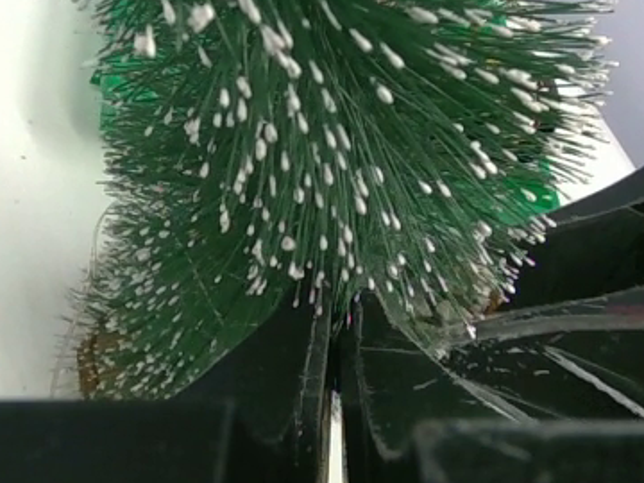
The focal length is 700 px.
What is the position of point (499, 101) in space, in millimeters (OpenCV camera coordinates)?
(32, -25, 124)

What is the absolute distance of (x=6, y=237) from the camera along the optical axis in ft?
1.228

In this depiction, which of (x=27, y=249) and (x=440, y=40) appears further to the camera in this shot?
(x=27, y=249)

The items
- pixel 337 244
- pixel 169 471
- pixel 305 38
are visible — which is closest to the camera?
pixel 169 471

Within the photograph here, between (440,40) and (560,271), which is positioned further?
(560,271)

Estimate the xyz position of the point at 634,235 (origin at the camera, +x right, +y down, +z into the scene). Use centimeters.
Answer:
(10.4, -0.2, 23.2)

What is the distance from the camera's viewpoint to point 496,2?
11.9 centimetres

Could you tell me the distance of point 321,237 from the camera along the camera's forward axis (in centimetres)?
13.2

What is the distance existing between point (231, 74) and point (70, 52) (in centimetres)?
37.2

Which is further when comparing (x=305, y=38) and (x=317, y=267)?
(x=317, y=267)

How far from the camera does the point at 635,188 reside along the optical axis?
0.759ft

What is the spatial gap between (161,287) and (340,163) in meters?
0.073

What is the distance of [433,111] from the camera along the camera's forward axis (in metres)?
0.121

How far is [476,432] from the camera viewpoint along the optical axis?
0.034 m

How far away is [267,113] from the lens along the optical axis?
0.385ft

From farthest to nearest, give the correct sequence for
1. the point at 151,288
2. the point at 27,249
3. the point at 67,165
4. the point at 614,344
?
the point at 67,165, the point at 27,249, the point at 614,344, the point at 151,288

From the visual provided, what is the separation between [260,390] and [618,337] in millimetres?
148

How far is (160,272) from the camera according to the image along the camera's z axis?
175 mm

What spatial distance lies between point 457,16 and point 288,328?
0.058 m

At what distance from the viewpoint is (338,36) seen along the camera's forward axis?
0.110 metres

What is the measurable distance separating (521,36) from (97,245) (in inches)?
12.85

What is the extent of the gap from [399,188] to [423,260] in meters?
0.018

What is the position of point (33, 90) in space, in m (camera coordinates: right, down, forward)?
(-0.176, -0.092, 0.419)
